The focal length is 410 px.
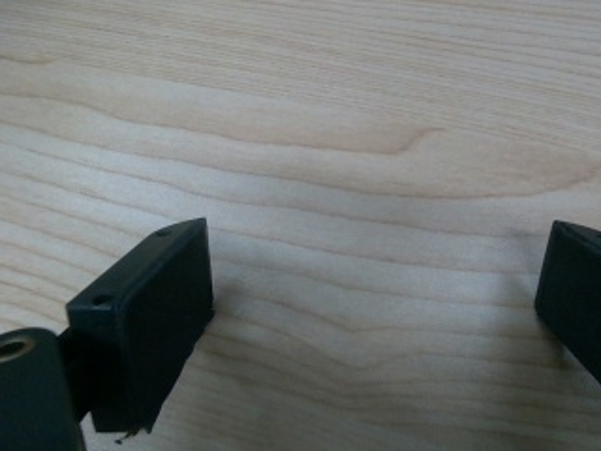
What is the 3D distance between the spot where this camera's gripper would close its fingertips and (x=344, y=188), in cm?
1.8

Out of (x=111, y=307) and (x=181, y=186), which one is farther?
(x=181, y=186)

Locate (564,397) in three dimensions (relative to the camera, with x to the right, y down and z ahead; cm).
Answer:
(5.9, 3.8, 8.6)

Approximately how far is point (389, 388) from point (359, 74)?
9.9cm

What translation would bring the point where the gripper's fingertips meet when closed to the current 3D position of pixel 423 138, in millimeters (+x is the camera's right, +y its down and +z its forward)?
(20, -33, 11)

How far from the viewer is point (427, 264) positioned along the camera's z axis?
0.103 m

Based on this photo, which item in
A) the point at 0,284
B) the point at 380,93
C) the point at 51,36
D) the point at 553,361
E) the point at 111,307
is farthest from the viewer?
the point at 51,36

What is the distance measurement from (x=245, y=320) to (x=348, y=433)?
3.5cm

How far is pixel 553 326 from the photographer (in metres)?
0.089

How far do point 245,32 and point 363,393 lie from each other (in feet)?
0.421

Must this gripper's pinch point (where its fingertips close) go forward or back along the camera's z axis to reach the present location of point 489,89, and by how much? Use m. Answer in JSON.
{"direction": "forward", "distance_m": 0.019}

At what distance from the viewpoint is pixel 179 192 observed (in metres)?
0.120

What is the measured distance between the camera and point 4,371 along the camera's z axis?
5.5cm

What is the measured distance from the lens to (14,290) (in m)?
0.110

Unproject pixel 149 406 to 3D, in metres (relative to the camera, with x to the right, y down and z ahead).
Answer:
(-0.024, 0.030, 0.069)

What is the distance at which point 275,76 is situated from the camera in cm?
13.9

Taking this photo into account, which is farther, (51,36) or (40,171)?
(51,36)

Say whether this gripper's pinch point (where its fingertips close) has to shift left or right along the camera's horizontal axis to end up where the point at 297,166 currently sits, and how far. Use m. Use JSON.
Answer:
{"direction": "left", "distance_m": 0.019}

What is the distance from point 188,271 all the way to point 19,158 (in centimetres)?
8.6

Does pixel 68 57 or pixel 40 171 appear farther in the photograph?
pixel 68 57

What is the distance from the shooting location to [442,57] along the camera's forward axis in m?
0.138

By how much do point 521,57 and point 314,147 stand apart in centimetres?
8.1

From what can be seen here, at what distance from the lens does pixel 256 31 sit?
151mm

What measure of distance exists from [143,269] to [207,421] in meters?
0.042

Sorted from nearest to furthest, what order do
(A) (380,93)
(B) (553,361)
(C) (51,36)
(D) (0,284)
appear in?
(B) (553,361), (D) (0,284), (A) (380,93), (C) (51,36)

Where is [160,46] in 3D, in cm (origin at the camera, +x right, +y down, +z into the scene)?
(-5.0, -6.4, 15.0)

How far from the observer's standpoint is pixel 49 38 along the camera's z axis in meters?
0.156
